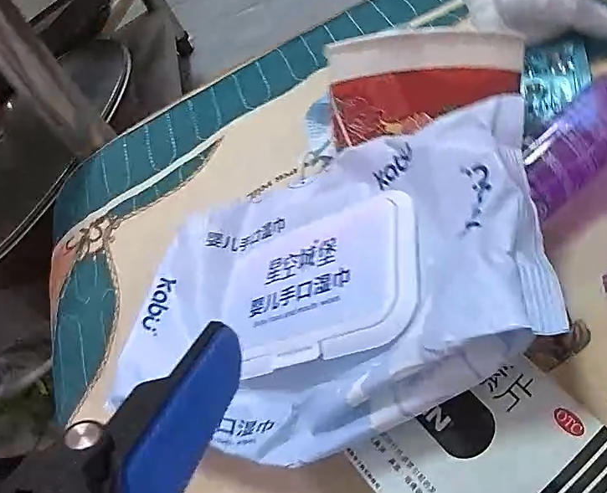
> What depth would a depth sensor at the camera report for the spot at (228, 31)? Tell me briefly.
Depth: 885 millimeters.
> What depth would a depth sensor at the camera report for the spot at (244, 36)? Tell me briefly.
Depth: 852 millimeters.
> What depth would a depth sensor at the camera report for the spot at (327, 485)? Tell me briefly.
Depth: 187 millimeters.
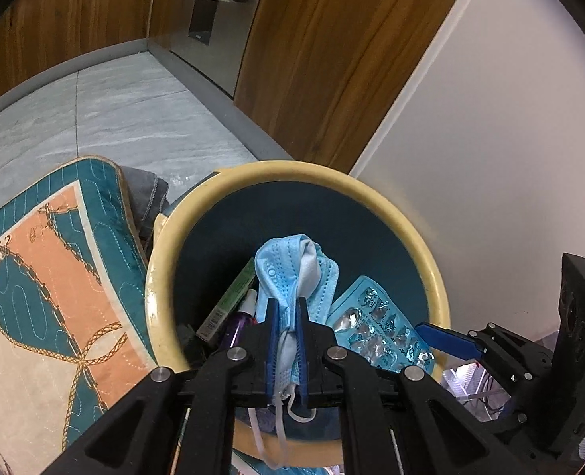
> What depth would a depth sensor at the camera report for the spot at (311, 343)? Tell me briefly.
Depth: 83 millimeters.
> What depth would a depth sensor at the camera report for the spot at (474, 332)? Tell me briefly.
Depth: 140 millimeters.
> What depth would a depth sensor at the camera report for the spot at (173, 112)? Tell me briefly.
Depth: 647 millimeters.
